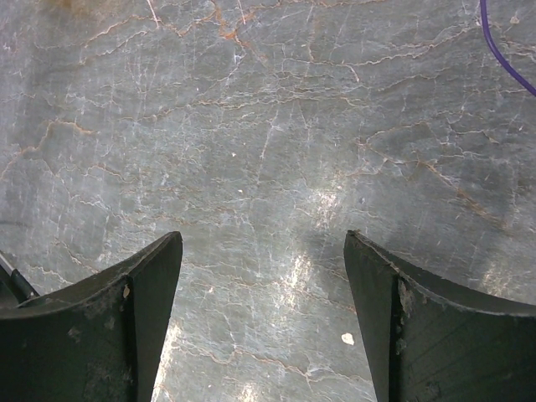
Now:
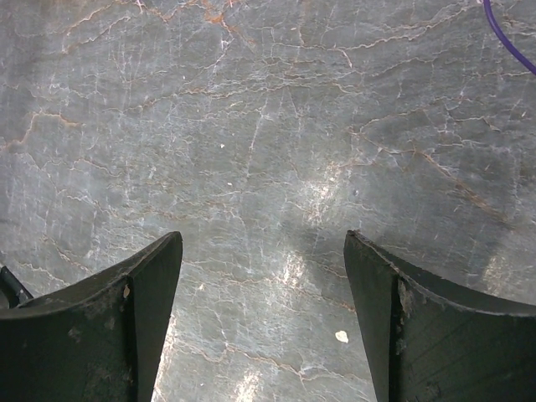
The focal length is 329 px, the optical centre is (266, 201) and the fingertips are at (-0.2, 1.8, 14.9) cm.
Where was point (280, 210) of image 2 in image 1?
[289, 217]
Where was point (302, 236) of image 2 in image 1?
[310, 241]
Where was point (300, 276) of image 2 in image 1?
[307, 280]
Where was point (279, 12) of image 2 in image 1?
[290, 30]
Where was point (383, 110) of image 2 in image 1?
[389, 122]
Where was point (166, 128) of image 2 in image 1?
[179, 137]
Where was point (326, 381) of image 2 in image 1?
[332, 382]
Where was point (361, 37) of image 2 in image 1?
[368, 54]
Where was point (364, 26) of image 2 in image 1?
[370, 44]
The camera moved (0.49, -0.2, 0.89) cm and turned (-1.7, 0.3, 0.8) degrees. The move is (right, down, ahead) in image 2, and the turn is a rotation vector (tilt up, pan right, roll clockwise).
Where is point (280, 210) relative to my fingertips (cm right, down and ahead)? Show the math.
Match in image 1: (289, 217)
Lens distortion: small
With the camera's turn undone = (289, 217) rotated by (1.7, -0.3, -0.8) degrees = (287, 207)
Disparity in x = 287 - 280 = 7 px, too small to triangulate
Depth ≈ 19.5 cm
Right of the camera = (x - centre x) · depth / focal length = (280 - 266) · 19.5 / 329 = 0.8 cm
Down from the camera = (y - centre y) · depth / focal length = (210 - 201) · 19.5 / 329 = 0.5 cm
From the fingertips = (right, down, depth) - fingertips = (0.8, 0.5, 19.5) - (-0.2, 1.8, 14.9) = (1.0, -1.3, 4.6) cm
Would closing now pinch that exact spot? no
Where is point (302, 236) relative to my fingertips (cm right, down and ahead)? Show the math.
Match in image 1: (310, 241)
Lens distortion: small
With the camera's turn undone = (310, 241) rotated by (1.7, -0.3, -0.8) degrees = (309, 231)
Disparity in x = 309 - 302 = 7 px, too small to triangulate
Depth ≈ 18.8 cm
Right of the camera = (x - centre x) · depth / focal length = (302 - 266) · 18.8 / 329 = 2.1 cm
Down from the camera = (y - centre y) · depth / focal length = (236 - 201) · 18.8 / 329 = 2.0 cm
From the fingertips = (right, down, depth) - fingertips = (2.1, 2.0, 18.8) - (-0.2, 1.8, 14.9) = (2.3, 0.2, 3.9) cm
Would closing now pinch that exact spot? no
